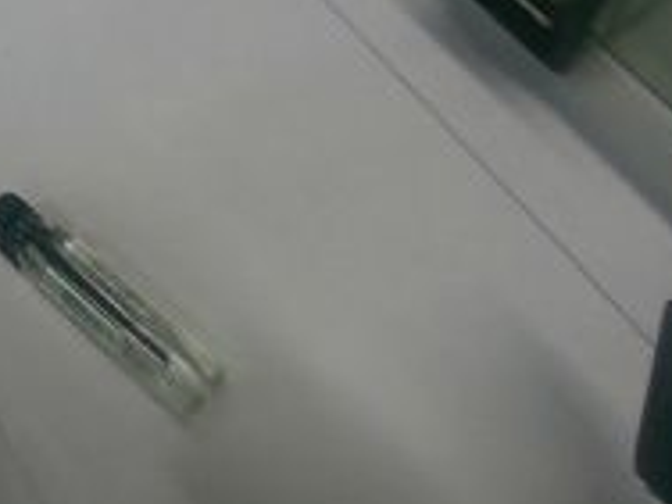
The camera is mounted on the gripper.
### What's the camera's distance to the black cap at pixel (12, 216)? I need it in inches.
The depth is 5.1 inches.

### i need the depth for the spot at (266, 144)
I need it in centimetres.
I'd estimate 13.9 centimetres.

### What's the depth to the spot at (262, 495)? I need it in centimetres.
The camera is 11.9 centimetres from the spot at (262, 495).

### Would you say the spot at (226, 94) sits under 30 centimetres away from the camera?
yes

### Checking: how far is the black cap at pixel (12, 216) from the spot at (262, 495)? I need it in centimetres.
Just about 6.4 centimetres.

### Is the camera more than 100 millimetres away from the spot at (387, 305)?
yes

